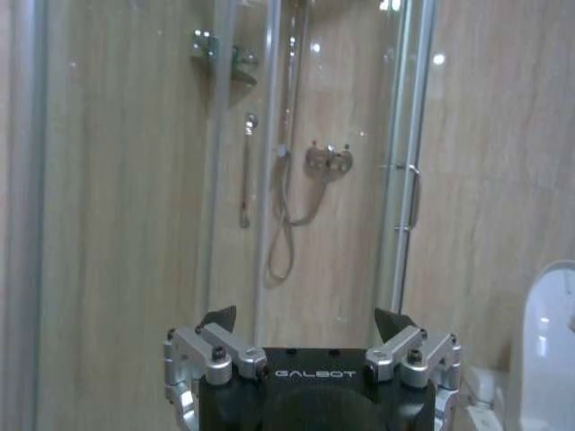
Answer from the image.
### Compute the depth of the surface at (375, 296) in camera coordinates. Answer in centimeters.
~123.7 cm.

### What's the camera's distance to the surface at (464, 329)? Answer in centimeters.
~121.2 cm.

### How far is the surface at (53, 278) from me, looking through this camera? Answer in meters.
~0.630 m.

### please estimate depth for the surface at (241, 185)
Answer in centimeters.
~51.4 cm.

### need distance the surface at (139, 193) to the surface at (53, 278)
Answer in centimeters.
~32.5 cm.

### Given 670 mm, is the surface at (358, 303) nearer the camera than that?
No.

